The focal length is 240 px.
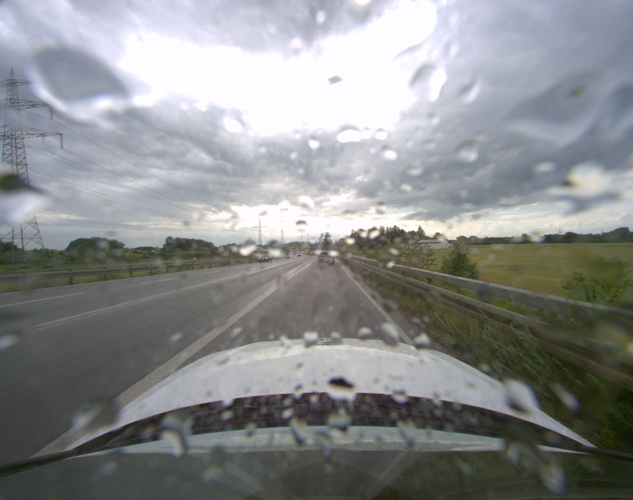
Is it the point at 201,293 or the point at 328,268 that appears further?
the point at 328,268

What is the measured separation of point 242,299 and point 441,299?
5.68 metres

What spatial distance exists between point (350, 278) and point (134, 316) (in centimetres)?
917

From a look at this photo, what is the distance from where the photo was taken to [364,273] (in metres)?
13.2

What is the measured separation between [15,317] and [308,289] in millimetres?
7627

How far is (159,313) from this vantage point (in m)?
5.84

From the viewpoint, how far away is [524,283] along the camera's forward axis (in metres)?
30.3

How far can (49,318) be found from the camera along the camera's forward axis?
5542 mm

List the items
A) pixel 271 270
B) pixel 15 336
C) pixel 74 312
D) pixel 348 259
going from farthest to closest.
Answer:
pixel 348 259
pixel 271 270
pixel 74 312
pixel 15 336

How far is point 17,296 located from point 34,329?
6.86 metres

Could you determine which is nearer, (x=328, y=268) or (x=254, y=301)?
(x=254, y=301)

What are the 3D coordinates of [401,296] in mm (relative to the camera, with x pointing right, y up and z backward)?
(2454, -1434, -7260)

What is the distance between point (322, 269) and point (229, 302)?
12392 mm

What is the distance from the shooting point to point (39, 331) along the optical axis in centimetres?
469

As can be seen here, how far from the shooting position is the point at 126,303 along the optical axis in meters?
7.18

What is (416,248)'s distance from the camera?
32.2 metres

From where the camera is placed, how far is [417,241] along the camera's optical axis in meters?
32.5

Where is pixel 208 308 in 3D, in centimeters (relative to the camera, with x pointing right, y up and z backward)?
(-300, -157, -630)

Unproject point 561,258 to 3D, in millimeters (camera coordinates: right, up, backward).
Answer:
(69855, -2712, -68755)

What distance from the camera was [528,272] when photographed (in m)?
40.0

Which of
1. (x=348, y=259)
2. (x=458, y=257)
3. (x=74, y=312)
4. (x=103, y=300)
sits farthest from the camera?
(x=348, y=259)

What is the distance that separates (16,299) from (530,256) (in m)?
106

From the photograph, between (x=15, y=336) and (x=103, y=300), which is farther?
(x=103, y=300)
